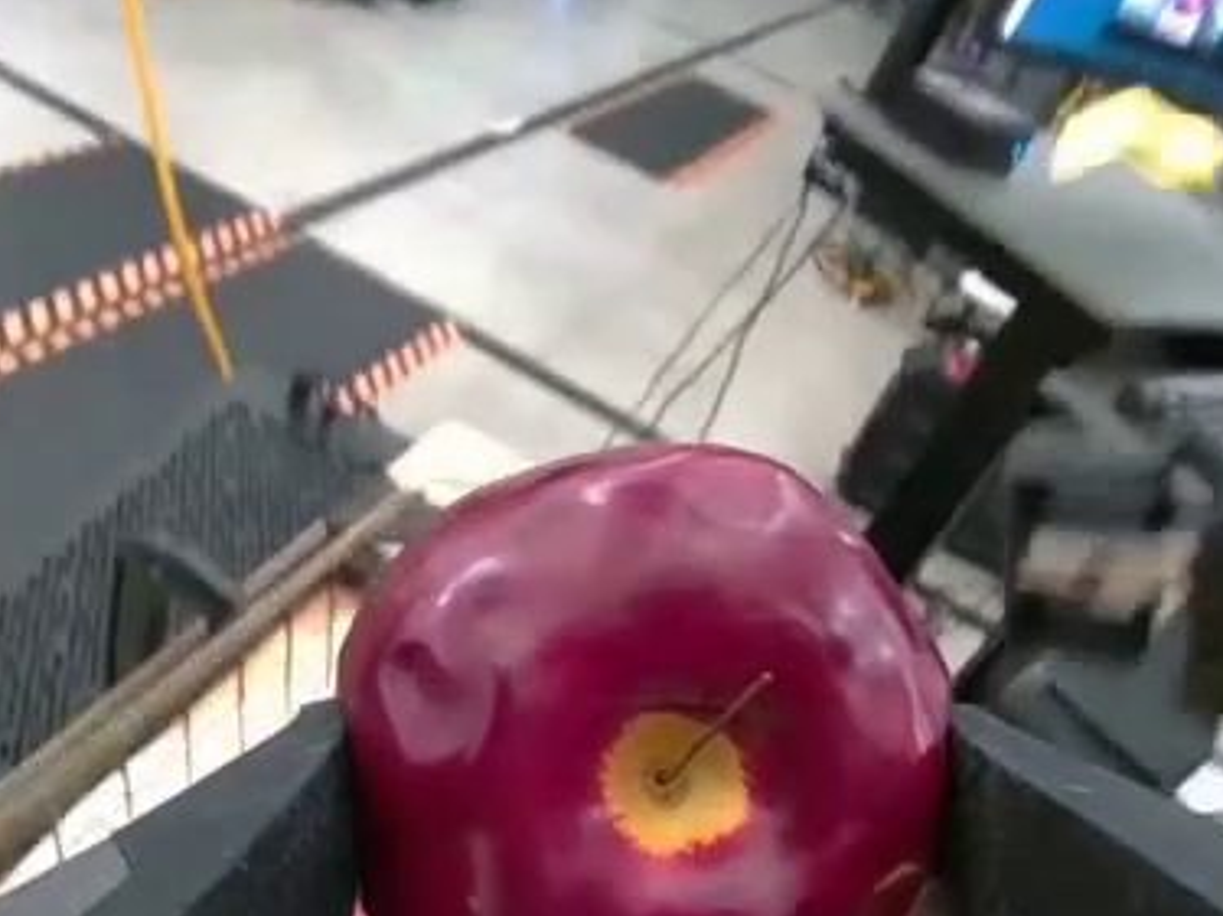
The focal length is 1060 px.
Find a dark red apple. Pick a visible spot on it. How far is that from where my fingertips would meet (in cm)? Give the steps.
Where the fingertips would meet: pixel (641, 764), depth ≈ 11.0 cm
Dark red apple: pixel (647, 673), depth ≈ 9.2 cm
Ahead = object depth − fingertip depth = 9.2 − 11.0 = -1.8 cm
Right of the fingertips ≈ -0.1 cm
Down from the fingertips ≈ -1.1 cm
Total distance = √(ahead² + right² + down²) = √((-1.8)² + (-0.1)² + (-1.1)²) = 2.1 cm
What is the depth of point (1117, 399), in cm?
96.5
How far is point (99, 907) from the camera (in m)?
0.066
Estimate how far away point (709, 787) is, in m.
0.094
